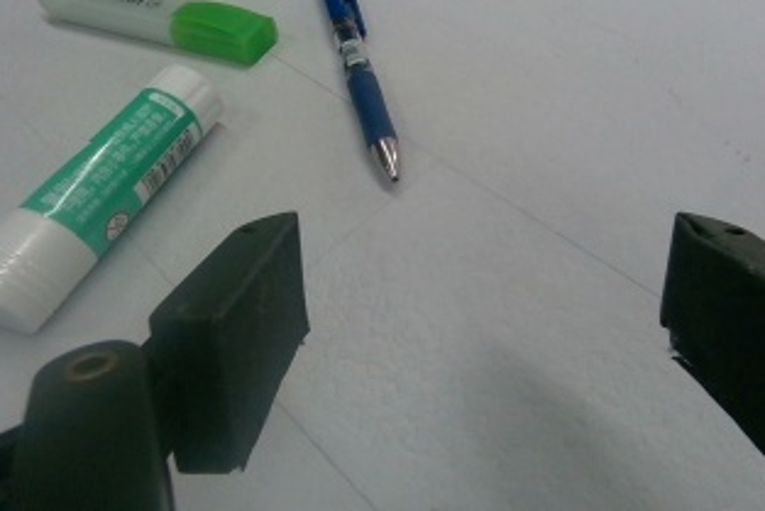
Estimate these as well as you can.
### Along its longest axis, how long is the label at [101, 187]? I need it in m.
Around 0.054 metres

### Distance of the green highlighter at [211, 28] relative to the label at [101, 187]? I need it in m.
Around 0.097 metres

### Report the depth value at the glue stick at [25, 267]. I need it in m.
Around 0.141 metres

